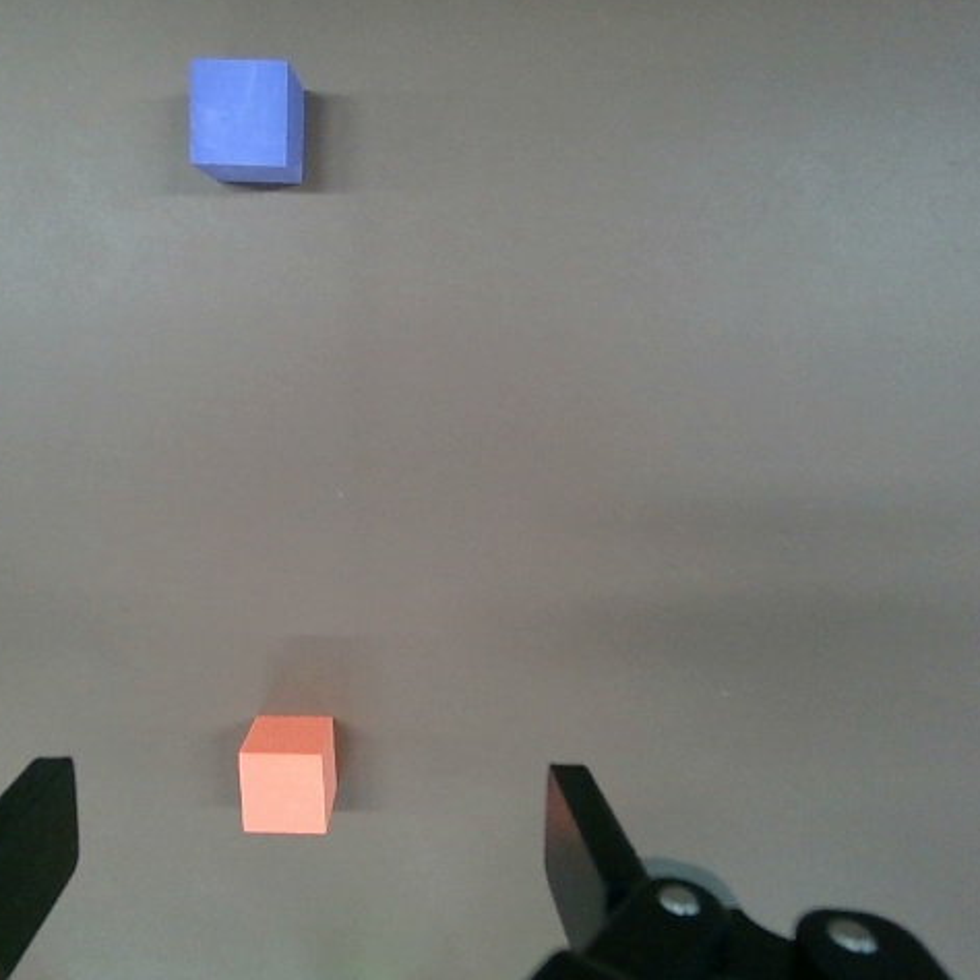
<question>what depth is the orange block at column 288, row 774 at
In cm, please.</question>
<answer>56.8cm</answer>
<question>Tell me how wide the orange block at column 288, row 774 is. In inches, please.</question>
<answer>2.8in</answer>
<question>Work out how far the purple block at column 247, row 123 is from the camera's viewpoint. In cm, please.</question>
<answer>47.8cm</answer>
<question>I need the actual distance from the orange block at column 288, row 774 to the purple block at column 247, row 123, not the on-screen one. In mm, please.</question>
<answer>432mm</answer>
